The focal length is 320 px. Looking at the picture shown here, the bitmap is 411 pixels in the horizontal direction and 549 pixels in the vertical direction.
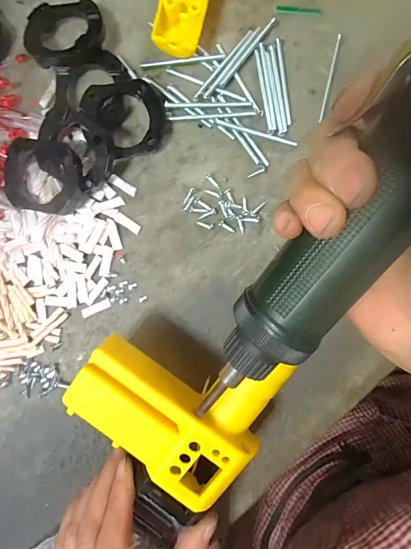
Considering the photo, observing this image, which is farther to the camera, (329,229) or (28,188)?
(28,188)

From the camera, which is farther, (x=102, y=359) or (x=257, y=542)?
(x=257, y=542)

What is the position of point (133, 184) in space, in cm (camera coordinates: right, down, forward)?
(-5.4, -6.8, 23.9)

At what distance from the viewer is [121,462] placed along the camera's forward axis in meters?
0.204

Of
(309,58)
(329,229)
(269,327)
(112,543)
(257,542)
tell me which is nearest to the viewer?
(329,229)

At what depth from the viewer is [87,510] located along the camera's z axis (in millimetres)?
200

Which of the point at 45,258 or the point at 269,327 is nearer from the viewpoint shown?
the point at 269,327

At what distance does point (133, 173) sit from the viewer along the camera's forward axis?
0.240 metres

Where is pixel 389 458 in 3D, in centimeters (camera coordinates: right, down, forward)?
(17.8, 17.8, 30.8)

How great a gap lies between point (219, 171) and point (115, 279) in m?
0.112

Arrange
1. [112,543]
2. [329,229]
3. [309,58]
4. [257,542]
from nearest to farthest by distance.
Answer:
1. [329,229]
2. [112,543]
3. [309,58]
4. [257,542]

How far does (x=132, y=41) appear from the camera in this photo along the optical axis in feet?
0.786

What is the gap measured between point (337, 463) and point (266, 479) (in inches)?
4.99

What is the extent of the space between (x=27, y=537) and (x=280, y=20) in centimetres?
43.5

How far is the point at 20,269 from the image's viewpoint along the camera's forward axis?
24.4 centimetres

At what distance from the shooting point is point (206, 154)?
0.775 feet

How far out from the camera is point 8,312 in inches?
9.55

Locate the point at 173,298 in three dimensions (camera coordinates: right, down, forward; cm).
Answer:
(-2.4, 1.8, 23.9)

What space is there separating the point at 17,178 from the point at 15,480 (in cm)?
23.0

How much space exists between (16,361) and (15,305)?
4.3 centimetres

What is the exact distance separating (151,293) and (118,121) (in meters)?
0.133

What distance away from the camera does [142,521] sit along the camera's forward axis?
0.700 feet

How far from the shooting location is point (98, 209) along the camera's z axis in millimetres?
239
